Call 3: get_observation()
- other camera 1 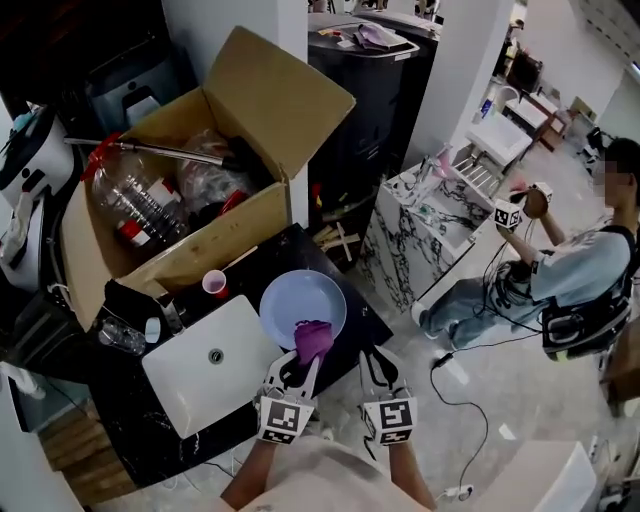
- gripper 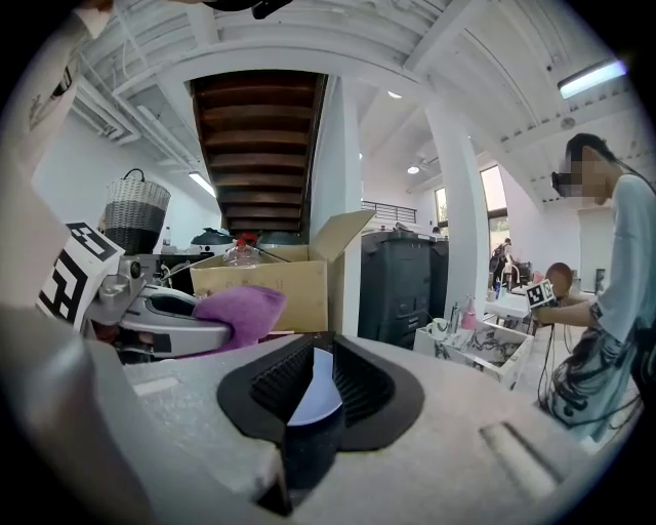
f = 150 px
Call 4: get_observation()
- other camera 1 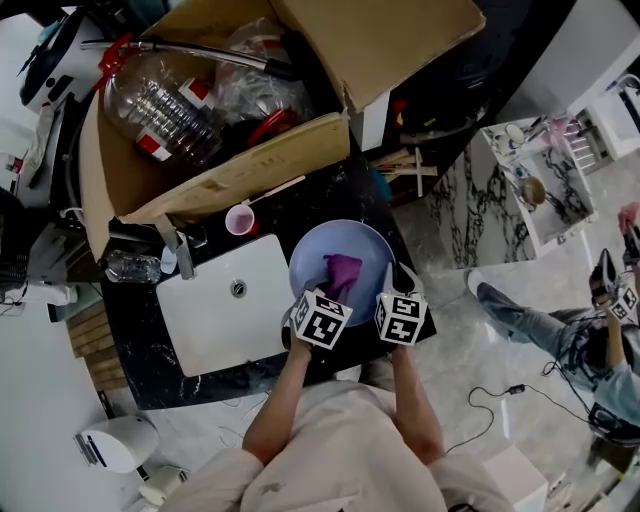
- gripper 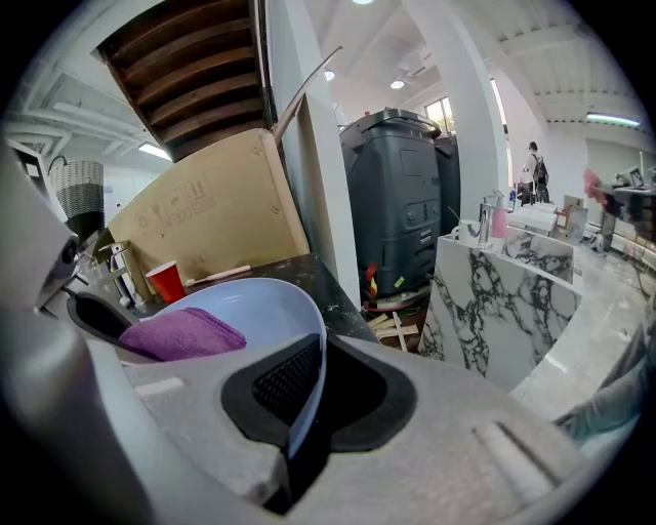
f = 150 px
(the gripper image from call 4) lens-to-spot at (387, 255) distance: 74.4 cm
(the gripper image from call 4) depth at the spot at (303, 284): 25.1 cm
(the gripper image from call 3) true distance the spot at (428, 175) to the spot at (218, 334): 438.8 cm
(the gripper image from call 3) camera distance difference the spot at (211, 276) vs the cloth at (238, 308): 35.0 cm
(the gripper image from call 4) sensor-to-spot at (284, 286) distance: 16.6 cm
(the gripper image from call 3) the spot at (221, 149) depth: 136.4 cm
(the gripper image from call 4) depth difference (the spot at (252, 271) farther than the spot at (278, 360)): 27.4 cm
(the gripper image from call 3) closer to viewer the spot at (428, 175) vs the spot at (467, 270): the spot at (467, 270)
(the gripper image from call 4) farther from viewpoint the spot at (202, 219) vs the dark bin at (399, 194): the dark bin at (399, 194)
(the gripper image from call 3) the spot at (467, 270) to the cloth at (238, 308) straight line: 127.0 cm
